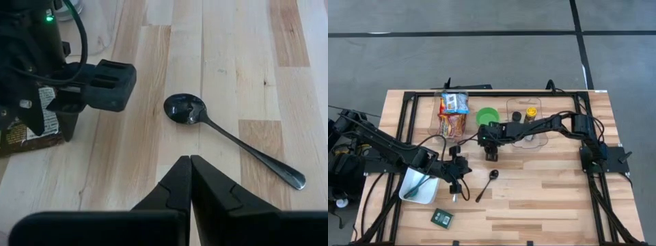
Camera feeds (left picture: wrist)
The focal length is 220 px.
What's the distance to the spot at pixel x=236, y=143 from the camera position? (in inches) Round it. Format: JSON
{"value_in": 9}
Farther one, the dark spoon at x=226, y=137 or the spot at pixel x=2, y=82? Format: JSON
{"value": "dark spoon at x=226, y=137"}
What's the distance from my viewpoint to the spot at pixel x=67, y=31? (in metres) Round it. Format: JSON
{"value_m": 0.34}
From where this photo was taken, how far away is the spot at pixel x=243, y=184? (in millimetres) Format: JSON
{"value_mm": 218}
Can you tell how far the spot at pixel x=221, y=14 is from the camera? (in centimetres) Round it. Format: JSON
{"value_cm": 31}
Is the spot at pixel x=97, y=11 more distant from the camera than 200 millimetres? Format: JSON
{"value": true}
